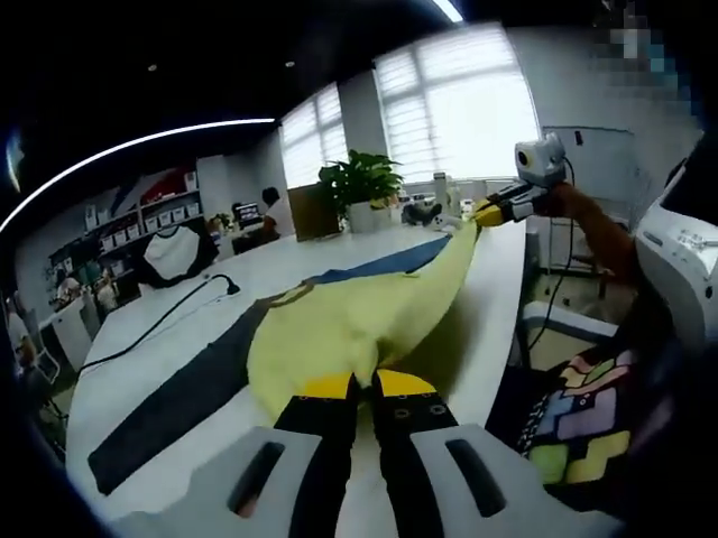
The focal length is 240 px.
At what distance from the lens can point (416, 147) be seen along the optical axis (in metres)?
2.373

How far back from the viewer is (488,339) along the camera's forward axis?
24.2 centimetres

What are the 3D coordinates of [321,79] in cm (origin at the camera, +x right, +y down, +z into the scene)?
(-68.7, -279.5, 265.5)

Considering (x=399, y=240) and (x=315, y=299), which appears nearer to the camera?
(x=315, y=299)

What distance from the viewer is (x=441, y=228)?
2.640 feet

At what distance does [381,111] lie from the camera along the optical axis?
2.408 m

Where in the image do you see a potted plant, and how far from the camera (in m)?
[361,179], 0.957 m

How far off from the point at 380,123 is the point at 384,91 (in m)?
0.456

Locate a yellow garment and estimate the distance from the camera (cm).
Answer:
[348,319], 33.7 cm

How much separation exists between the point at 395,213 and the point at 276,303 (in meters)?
0.811

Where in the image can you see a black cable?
(159, 322)

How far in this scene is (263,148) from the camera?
4.305 metres

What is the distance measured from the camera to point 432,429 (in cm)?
5.8

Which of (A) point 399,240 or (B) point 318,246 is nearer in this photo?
(A) point 399,240

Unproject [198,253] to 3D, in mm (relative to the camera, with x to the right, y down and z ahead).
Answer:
(-832, -61, 942)

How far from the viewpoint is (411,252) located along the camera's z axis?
612 mm

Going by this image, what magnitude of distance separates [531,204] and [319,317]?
0.366m

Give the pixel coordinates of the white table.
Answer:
[168, 370]

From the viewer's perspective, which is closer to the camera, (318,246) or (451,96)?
(318,246)

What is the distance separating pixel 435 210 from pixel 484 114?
1.769 m

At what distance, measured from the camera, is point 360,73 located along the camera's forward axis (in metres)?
2.318
